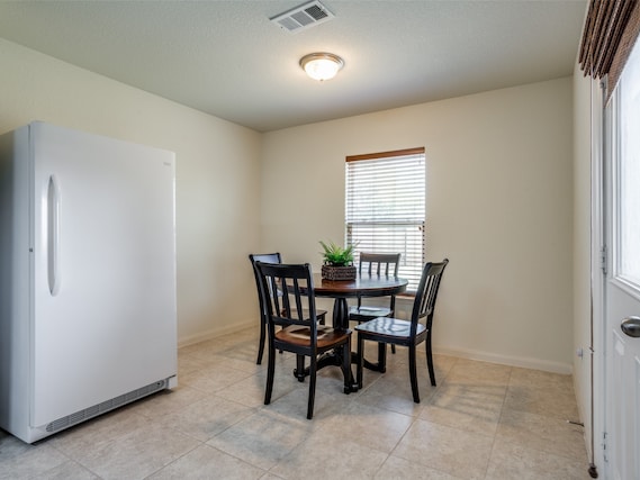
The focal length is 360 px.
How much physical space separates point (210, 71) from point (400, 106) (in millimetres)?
1878

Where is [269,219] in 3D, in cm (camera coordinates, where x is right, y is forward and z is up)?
(-66, 470, 26)

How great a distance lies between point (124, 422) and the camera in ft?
7.37

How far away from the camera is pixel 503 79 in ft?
10.0

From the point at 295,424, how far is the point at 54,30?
2.96 meters

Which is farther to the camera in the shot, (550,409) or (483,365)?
(483,365)

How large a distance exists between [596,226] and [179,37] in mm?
2721

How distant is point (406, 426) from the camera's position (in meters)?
2.17

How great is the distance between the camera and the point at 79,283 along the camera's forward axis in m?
2.12

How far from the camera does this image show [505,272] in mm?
3253

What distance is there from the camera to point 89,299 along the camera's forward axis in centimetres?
217

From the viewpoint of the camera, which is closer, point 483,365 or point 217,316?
point 483,365

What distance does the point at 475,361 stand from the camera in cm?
332

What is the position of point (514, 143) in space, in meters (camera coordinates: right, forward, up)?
(1.73, 3.20, 0.86)

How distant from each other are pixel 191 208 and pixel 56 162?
182 centimetres

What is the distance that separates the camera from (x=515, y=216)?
320cm

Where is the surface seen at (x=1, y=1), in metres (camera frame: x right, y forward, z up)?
(-1.83, 2.09, 1.37)

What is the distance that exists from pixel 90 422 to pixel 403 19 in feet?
10.3

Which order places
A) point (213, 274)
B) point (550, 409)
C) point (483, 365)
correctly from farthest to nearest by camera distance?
point (213, 274) → point (483, 365) → point (550, 409)

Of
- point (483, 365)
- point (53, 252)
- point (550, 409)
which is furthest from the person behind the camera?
point (483, 365)

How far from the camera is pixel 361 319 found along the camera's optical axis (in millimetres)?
3137

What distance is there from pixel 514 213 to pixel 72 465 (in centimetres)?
355

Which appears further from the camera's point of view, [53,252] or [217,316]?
[217,316]
